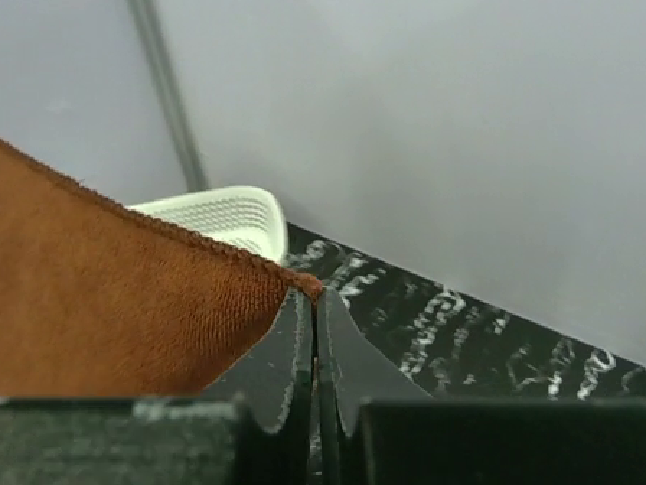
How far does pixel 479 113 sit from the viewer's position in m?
0.64

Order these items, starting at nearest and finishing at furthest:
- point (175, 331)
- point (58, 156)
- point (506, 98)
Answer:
point (175, 331), point (506, 98), point (58, 156)

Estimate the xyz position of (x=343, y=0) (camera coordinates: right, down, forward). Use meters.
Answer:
(0.024, -0.283, 0.654)

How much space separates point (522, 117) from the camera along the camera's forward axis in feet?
1.99

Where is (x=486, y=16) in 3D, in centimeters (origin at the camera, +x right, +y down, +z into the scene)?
(16.5, -22.8, 56.2)

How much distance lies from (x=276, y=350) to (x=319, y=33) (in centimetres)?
66.8

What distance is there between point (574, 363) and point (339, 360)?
714 mm

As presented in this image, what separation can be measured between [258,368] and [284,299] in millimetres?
47

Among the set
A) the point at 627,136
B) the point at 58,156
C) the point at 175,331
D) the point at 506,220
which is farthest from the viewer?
the point at 58,156

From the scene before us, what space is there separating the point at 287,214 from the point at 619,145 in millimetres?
572

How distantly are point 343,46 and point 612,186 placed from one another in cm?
35.0

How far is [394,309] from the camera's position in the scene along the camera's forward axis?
32.42 inches

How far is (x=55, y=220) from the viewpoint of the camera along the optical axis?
0.666 ft

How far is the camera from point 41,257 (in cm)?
20.2

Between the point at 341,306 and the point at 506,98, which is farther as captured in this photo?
the point at 506,98

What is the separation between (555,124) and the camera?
58.7cm

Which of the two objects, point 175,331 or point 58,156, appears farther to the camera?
point 58,156

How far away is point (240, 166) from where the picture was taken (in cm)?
100.7

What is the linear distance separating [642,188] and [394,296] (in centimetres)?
37.3

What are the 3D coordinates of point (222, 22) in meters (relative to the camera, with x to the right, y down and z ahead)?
(-0.144, -0.316, 0.800)

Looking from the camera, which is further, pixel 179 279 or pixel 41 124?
pixel 41 124

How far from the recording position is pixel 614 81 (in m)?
0.53

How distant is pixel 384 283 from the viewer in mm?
863
